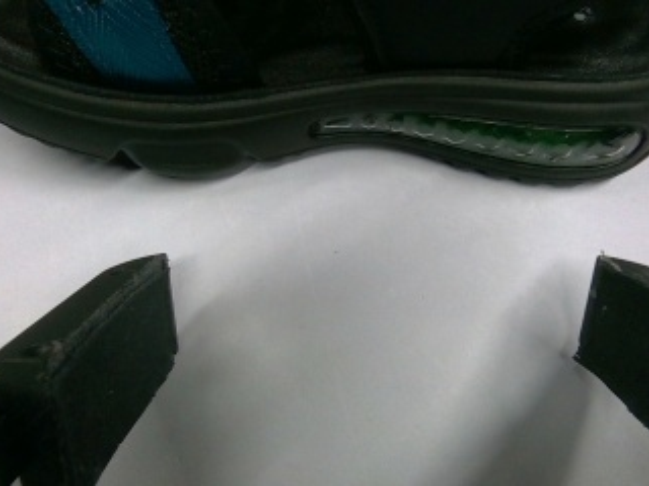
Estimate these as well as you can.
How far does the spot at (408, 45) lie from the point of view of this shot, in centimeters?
9.4 centimeters.
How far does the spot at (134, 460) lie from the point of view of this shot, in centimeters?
8.6 centimeters.
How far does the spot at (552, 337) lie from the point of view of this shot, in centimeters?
10.0 centimeters.
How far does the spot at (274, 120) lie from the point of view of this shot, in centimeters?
10.3 centimeters.
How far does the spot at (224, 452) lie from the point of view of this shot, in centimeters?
8.9 centimeters.
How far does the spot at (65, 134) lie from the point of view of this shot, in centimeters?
10.0 centimeters.
